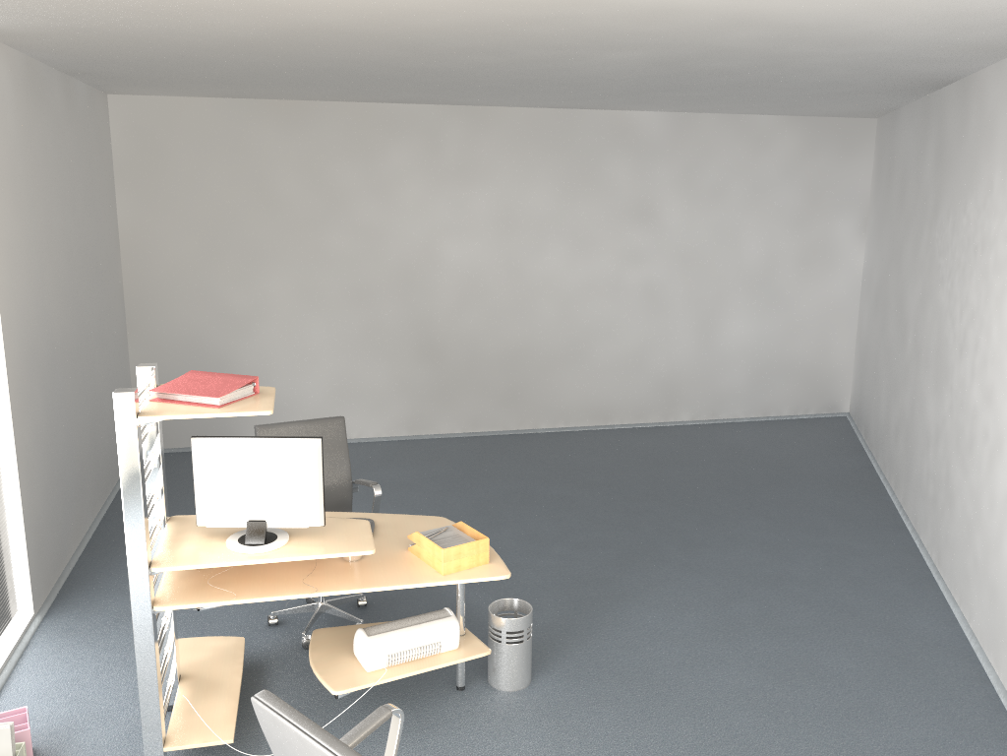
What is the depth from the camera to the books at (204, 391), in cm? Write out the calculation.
Edges: (160, 385), (257, 394)
Real size parallel to the image plane: about 38.2 cm
Apparent size = sqrt((257 - 160)^2 + (394 - 385)^2) = 97 px
Focal length: about 870 px
Depth = focal length * real size / apparent size = 870 * 38.2 / 97 = 342.6 cm
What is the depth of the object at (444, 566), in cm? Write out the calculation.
Edges: (409, 551), (489, 560)
Real size parallel to the image plane: about 34.8 cm
Apparent size = sqrt((489 - 409)^2 + (560 - 551)^2) = 81 px
Depth = focal length * real size / apparent size = 870 * 34.8 / 81 = 373.8 cm
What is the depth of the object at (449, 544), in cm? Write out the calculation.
Edges: (417, 548), (485, 535)
Real size parallel to the image plane: about 29.6 cm
Apparent size = sqrt((485 - 417)^2 + (548 - 535)^2) = 69 px
Depth = focal length * real size / apparent size = 870 * 29.6 / 69 = 373.2 cm
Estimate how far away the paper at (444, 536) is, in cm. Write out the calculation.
Edges: (421, 533), (474, 540)
Real size parallel to the image plane: about 22.8 cm
Apparent size = sqrt((474 - 421)^2 + (540 - 533)^2) = 53 px
Depth = focal length * real size / apparent size = 870 * 22.8 / 53 = 374.3 cm
